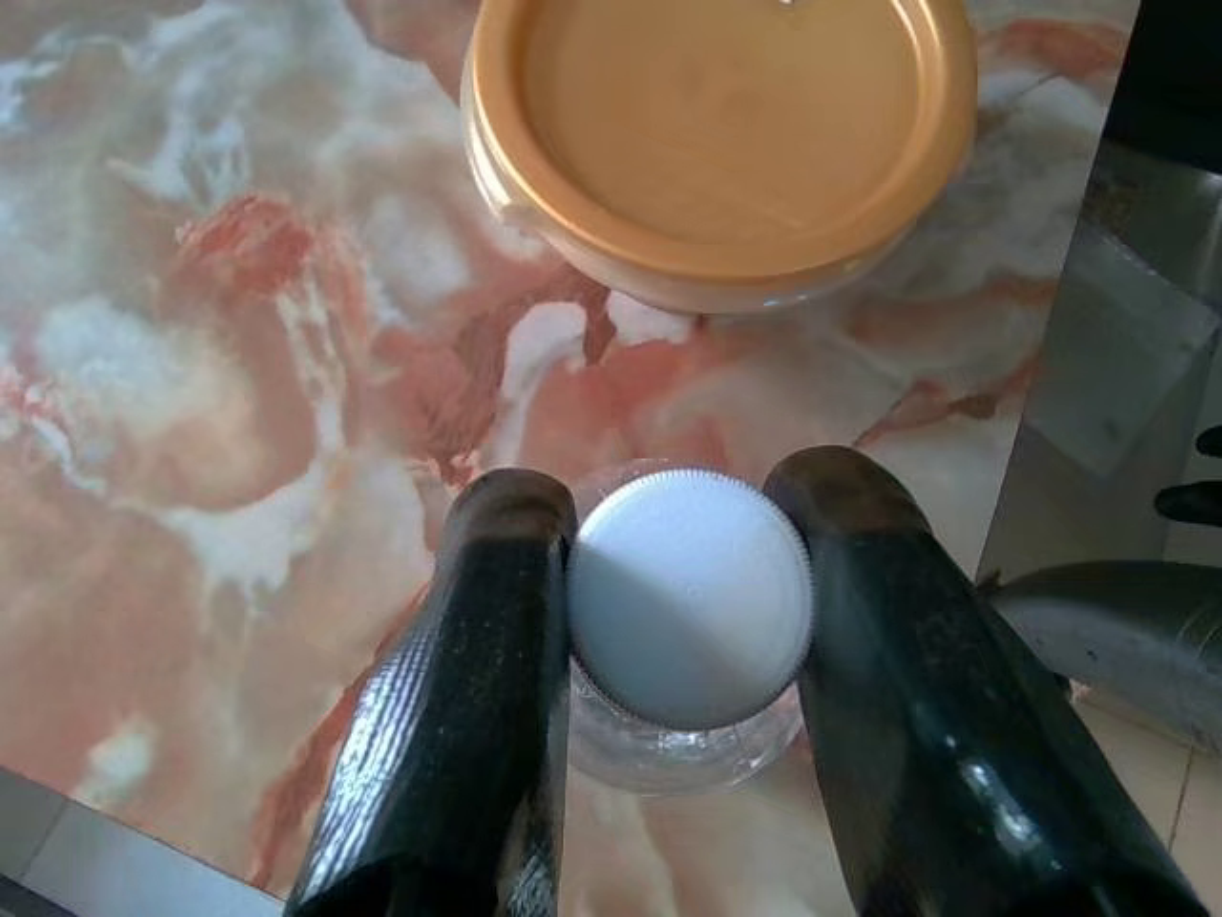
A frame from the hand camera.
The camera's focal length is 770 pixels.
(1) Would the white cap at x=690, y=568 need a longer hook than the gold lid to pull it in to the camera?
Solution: no
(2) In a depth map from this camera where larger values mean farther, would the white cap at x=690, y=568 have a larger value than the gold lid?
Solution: no
